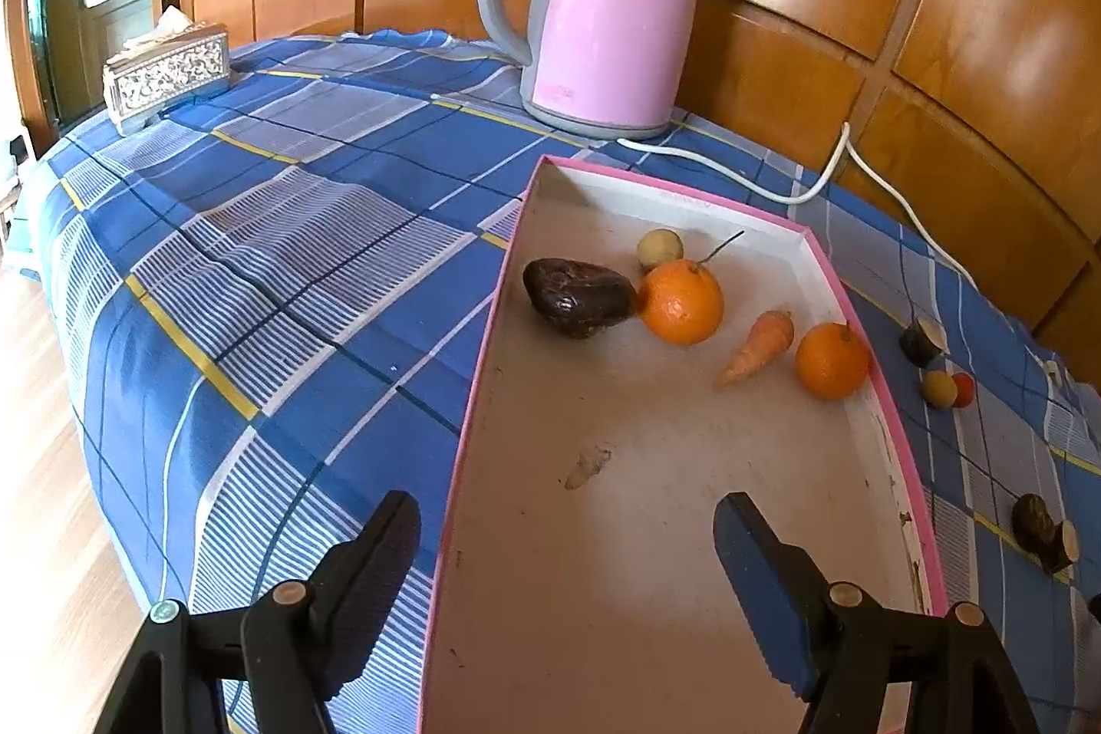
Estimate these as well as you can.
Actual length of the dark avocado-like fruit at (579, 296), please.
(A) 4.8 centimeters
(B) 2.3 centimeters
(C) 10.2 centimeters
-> A
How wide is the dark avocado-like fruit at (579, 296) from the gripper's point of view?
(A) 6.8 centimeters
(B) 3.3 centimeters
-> B
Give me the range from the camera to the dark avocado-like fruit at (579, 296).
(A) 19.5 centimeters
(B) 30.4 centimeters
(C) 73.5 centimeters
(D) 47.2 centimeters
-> A
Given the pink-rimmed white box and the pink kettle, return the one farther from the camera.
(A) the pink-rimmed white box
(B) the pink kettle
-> B
